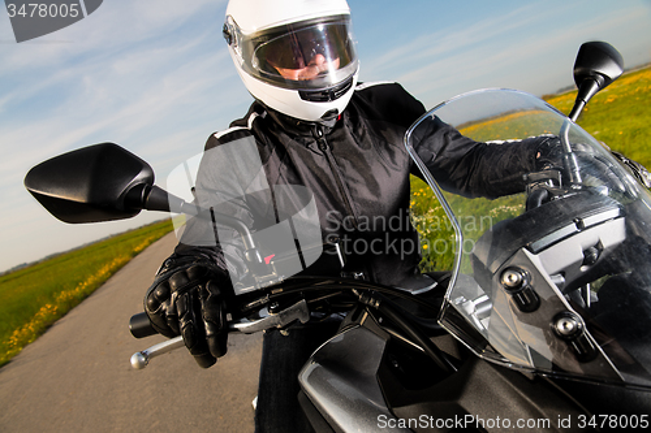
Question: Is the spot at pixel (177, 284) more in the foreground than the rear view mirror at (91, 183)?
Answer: no

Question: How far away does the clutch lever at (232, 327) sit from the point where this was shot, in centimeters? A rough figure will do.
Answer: 48 centimeters

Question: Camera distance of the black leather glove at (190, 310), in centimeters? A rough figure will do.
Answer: 46 centimeters

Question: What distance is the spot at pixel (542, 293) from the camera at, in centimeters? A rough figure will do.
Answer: 35 centimeters

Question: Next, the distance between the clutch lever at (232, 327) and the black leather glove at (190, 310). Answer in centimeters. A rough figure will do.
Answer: 5 centimeters

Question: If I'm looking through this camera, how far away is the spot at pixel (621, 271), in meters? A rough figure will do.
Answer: 0.37 meters

